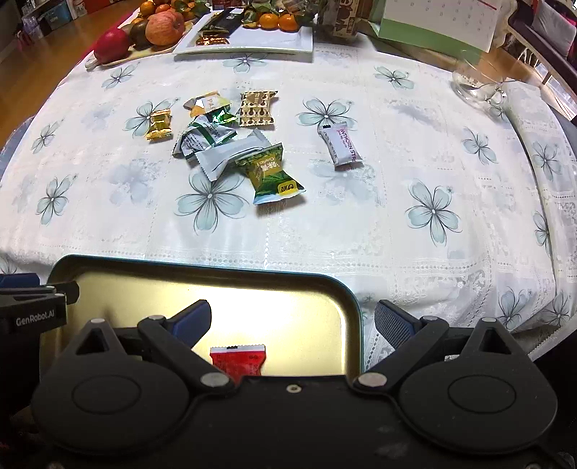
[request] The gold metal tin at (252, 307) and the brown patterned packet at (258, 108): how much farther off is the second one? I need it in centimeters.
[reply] ~7.5 centimetres
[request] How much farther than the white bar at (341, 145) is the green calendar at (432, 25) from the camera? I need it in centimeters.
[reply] ~5.0 centimetres
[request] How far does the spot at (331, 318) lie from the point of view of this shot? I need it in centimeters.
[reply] ~23.0 centimetres
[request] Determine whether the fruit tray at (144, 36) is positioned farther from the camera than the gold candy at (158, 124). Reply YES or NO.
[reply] YES
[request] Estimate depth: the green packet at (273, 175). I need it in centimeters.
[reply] ~25.6 centimetres
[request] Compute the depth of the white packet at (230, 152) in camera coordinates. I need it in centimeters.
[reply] ~26.7 centimetres
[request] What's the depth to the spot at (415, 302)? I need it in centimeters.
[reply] ~24.8 centimetres
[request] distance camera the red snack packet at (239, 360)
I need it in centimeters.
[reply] ~20.3 centimetres
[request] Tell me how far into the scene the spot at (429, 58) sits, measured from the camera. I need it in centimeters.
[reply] ~41.4 centimetres
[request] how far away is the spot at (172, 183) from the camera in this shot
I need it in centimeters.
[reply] ~27.7 centimetres
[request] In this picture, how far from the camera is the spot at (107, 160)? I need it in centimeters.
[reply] ~28.5 centimetres
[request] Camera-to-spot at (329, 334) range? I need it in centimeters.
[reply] ~22.4 centimetres
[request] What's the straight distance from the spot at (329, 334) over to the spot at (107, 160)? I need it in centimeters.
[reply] ~34.4 centimetres
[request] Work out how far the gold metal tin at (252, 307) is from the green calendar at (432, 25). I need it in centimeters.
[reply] ~56.7 centimetres
